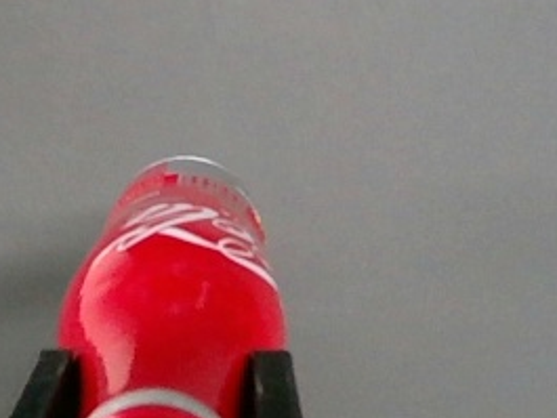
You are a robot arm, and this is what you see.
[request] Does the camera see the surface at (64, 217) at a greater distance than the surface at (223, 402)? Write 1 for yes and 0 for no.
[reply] 1
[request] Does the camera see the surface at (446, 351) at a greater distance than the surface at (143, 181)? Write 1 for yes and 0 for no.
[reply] 1
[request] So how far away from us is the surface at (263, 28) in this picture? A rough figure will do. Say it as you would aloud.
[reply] four hundred eighty millimetres
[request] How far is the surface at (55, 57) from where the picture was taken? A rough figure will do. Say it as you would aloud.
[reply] four hundred sixty-one millimetres
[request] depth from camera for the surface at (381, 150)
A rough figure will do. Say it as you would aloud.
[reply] five hundred ten millimetres
